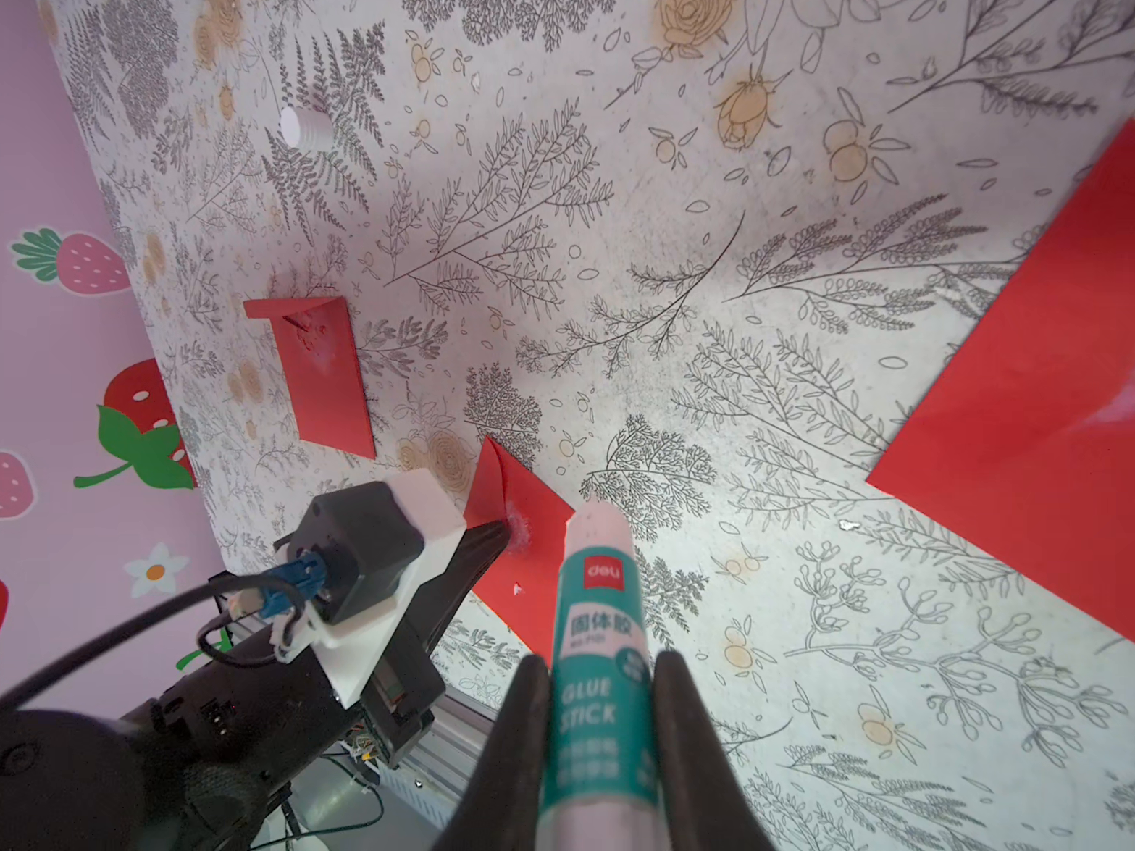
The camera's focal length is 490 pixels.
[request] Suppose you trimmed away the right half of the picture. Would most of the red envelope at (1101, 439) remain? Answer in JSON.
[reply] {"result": "no"}
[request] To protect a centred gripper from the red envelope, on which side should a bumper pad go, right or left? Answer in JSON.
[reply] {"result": "right"}
